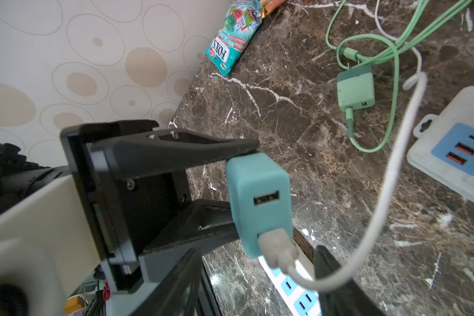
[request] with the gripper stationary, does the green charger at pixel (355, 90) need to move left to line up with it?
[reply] yes
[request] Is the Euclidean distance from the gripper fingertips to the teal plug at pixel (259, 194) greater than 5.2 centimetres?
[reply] no
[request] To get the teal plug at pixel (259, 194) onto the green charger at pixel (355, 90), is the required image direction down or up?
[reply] up
